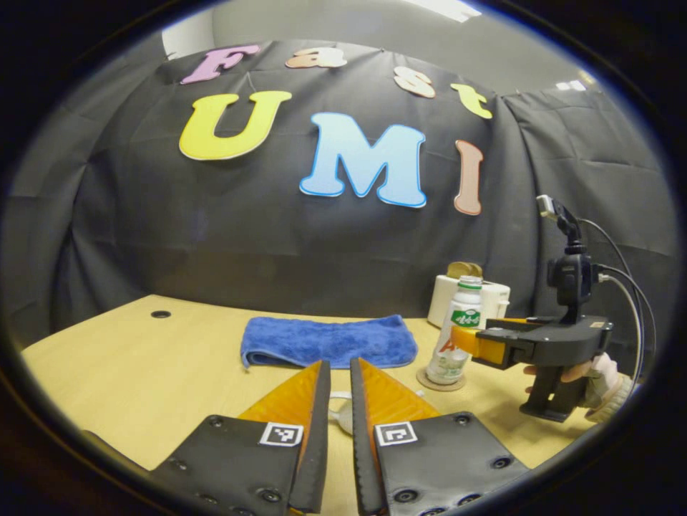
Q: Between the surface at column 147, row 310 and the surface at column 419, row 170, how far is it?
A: roughly 1054 mm
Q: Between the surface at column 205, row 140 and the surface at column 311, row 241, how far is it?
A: roughly 553 mm
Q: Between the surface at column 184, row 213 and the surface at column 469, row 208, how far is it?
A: roughly 1048 mm
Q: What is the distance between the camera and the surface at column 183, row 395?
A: Close to 213 mm.
